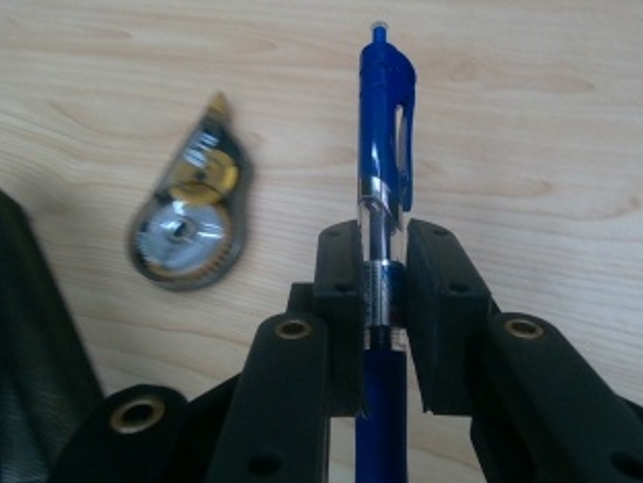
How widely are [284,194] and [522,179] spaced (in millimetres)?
104

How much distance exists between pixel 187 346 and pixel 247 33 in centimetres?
18.0

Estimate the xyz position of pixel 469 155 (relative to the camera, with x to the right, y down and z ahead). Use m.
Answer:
(0.066, -0.038, 0.196)

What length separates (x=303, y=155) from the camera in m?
0.213

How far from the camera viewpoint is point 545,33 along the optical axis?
0.714 ft

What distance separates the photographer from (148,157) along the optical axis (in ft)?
0.757

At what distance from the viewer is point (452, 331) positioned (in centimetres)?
7.8

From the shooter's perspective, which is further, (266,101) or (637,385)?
(266,101)

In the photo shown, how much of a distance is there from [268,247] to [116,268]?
2.80 inches

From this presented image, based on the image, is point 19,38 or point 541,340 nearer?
point 541,340

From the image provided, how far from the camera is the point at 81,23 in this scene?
292 mm

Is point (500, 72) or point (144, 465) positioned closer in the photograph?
point (144, 465)

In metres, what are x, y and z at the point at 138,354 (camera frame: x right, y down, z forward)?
(-0.075, 0.046, 0.184)

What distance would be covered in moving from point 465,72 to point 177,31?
0.172m

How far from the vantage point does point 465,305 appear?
7.6cm

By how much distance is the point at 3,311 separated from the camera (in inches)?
5.06

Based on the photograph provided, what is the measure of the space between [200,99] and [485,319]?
210 mm

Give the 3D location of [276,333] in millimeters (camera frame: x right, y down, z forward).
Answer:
(-7, 15, 74)

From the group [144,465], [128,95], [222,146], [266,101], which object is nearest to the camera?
[144,465]

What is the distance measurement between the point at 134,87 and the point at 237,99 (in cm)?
6.6

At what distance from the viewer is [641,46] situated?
203 millimetres

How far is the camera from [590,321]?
157 mm

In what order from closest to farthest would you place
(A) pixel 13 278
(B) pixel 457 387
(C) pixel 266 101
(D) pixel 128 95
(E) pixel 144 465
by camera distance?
(E) pixel 144 465
(B) pixel 457 387
(A) pixel 13 278
(C) pixel 266 101
(D) pixel 128 95
